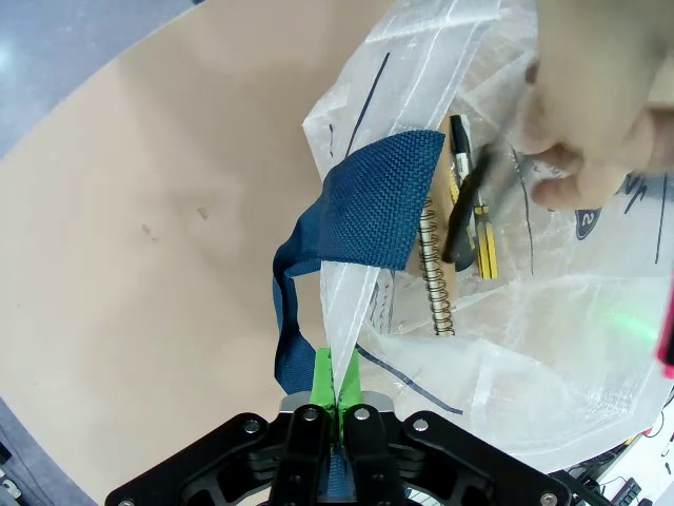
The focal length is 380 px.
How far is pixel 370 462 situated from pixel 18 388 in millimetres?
497

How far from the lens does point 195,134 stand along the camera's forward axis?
13.14 inches

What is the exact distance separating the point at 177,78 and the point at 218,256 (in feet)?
0.59

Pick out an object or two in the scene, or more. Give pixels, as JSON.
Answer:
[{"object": "spiral notebook", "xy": [434, 275]}, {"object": "navy strap", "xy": [374, 206]}]

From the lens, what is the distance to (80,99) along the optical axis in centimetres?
30.6

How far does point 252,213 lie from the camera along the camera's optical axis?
35.4 cm

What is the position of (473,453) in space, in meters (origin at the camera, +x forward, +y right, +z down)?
(0.086, 0.036, 0.051)

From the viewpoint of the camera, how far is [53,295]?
1.092 ft

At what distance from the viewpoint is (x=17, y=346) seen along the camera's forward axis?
0.33 metres

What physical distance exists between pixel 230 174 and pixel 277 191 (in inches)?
1.90

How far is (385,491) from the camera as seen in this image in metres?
0.07

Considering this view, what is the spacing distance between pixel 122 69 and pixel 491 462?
41.9 centimetres

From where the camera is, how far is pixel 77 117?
30.9 centimetres

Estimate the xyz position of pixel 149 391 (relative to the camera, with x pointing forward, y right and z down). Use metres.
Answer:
(0.366, -0.205, 0.146)

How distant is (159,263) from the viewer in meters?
0.35
